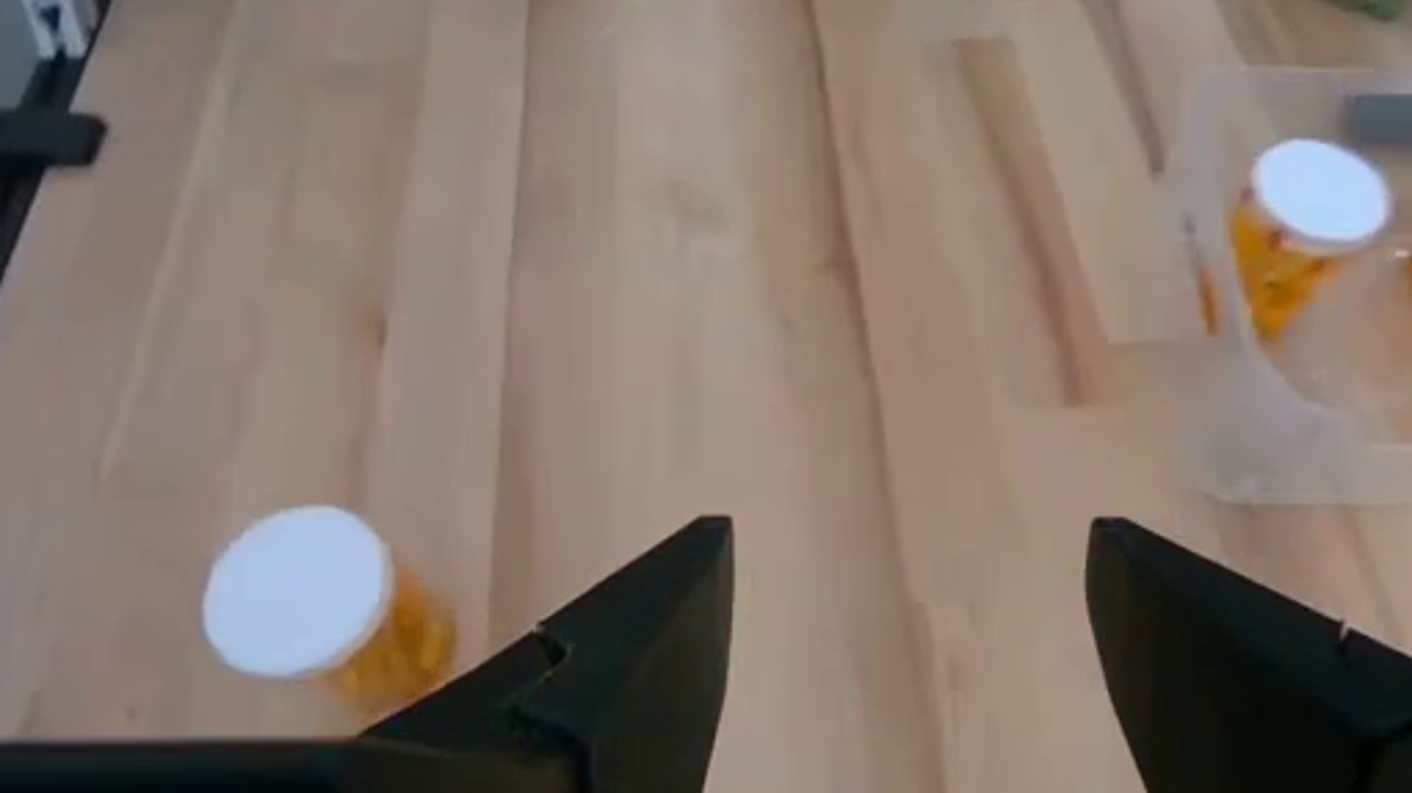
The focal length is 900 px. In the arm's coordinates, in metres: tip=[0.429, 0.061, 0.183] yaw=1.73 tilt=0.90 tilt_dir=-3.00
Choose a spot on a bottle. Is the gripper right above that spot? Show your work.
Bottle: at (308, 603)
Spot straight below the gripper: (865, 782)
Offset right in the image ≈ -0.145 m
Offset up in the image ≈ 0.032 m
Image right, in the arm's axes = (cos(yaw), sin(yaw)) = (cos(1.73), sin(1.73)) = (-0.159, 0.987)
Image up, in the arm's axes = (-sin(yaw), cos(yaw)) = (-0.987, -0.159)
Move = offset right × image right + offset up × image up = -0.145 × (-0.159, 0.987) + 0.032 × (-0.987, -0.159) = (-0.009, -0.148) m
Goal = tip + move = (0.429, 0.061) + (-0.009, -0.148) = (0.420, -0.087) m
Distance to move = √((-0.009)² + (-0.148)²) = 0.148 m
Lined up (within 0.02 m)? 0.148 ≥ 0.02, so no
